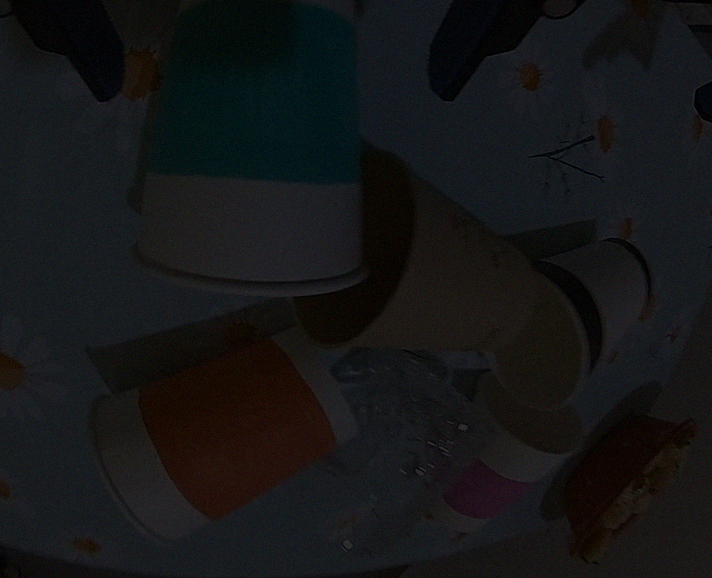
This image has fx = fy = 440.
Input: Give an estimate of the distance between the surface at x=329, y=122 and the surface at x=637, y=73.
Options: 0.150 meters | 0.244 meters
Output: 0.244 meters
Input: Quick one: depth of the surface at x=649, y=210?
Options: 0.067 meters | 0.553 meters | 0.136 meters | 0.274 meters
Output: 0.274 meters
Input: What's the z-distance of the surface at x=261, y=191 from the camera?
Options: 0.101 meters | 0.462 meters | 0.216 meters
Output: 0.101 meters
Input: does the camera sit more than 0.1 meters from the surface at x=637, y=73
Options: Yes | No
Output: Yes
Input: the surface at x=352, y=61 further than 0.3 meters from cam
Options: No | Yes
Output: No
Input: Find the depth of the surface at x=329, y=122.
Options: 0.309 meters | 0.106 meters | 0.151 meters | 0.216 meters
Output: 0.106 meters
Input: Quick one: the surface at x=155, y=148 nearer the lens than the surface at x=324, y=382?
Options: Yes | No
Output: Yes
